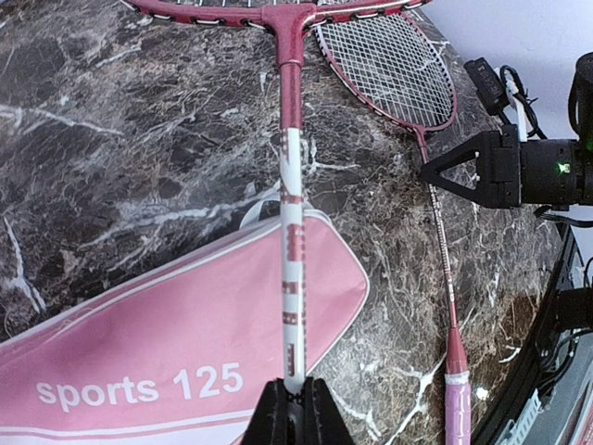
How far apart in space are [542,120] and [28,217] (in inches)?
26.94

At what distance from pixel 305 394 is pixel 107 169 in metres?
0.195

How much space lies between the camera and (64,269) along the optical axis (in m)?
0.169

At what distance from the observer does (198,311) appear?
0.579 ft

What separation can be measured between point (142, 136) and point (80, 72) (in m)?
0.087

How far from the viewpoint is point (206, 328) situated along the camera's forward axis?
177 millimetres

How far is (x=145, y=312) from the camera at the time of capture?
0.534 ft

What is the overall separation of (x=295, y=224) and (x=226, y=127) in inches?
6.91

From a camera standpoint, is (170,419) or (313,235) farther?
(313,235)

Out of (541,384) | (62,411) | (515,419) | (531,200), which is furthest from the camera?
(541,384)

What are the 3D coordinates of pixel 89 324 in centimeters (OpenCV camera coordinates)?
(-11.1, 5.6, 14.7)

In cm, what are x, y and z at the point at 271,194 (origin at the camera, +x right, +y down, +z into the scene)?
(-1.3, -2.2, 23.7)

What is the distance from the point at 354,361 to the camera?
0.747ft

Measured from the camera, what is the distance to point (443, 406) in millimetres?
249

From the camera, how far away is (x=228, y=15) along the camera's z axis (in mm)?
95

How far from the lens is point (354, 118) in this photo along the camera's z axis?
29.0cm

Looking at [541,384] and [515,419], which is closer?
[515,419]

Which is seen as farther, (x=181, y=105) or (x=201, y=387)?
(x=181, y=105)

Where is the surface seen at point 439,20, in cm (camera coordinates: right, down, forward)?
(27.7, -37.1, 45.5)

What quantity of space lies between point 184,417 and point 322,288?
12.4cm

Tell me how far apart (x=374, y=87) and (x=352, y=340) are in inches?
10.06

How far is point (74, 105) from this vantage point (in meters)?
0.194

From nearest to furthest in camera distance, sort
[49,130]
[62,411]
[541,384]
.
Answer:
[62,411] < [49,130] < [541,384]
